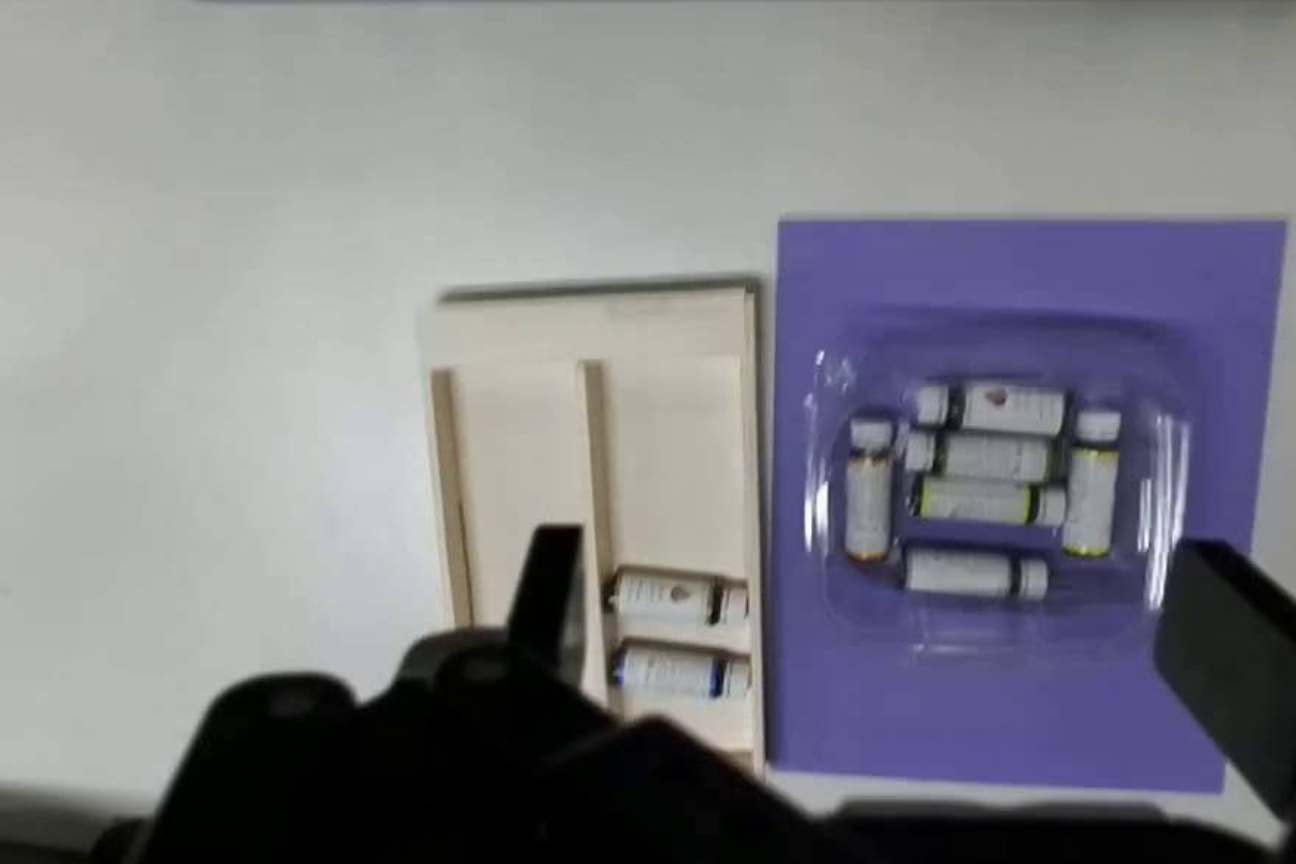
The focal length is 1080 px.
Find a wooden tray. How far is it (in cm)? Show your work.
Pixel: (592, 327)
Endpoints: (439, 526), (763, 521)
Span in the image = sqrt((763 - 439)**2 + (526 - 521)**2) = 324 px
Physical span ~ 18.9 cm
Distance = focal length * physical span / span in the image = 1080 * 18.9 / 324 = 63.0 cm
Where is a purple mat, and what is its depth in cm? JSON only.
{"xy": [980, 726], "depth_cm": 62.9}
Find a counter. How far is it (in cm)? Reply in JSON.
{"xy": [96, 211], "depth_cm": 62.8}
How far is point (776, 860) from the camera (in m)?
0.081
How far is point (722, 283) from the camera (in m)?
0.596
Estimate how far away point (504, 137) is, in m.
0.594
